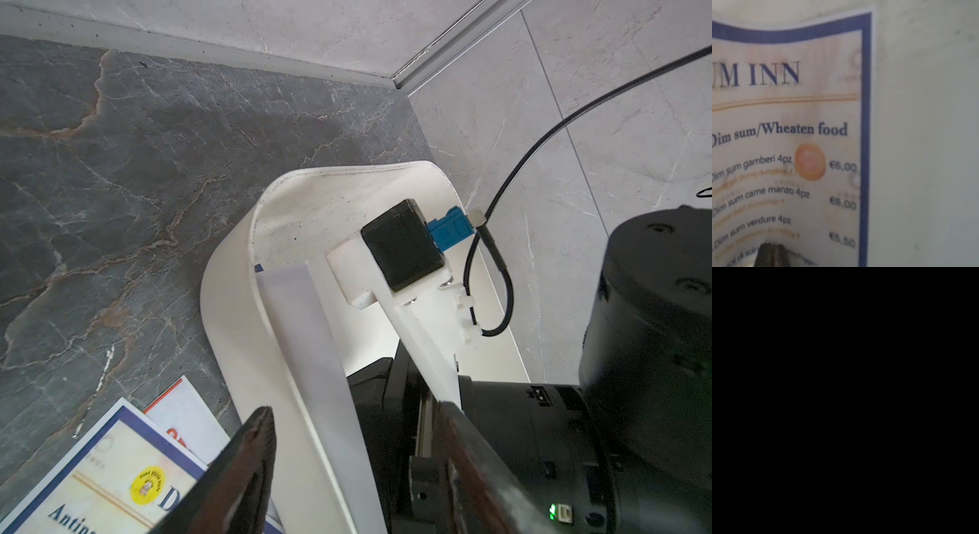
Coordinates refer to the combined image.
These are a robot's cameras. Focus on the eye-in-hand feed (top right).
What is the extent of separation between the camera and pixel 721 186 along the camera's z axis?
7.0 cm

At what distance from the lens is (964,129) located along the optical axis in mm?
77

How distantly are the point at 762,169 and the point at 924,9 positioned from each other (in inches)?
2.86

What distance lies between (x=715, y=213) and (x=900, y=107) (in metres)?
0.070

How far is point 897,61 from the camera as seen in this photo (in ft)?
0.238

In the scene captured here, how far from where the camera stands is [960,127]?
7.7 centimetres

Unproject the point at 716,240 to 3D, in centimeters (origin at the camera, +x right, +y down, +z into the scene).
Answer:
(-4.7, 3.7, 7.1)

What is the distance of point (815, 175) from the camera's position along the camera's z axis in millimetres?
84

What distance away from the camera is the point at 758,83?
0.075 m

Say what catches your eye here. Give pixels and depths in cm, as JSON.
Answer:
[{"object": "DIM SUM INN menu", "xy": [745, 122], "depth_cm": 7.5}]

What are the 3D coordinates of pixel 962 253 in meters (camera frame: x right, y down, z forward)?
(0.032, 0.033, 0.079)

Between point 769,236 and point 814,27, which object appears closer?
point 814,27

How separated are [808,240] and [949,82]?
7.3cm

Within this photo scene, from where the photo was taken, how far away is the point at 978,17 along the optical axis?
7.2cm

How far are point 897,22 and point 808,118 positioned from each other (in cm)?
3.9

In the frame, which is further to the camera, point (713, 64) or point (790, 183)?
point (790, 183)

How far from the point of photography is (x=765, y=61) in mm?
74
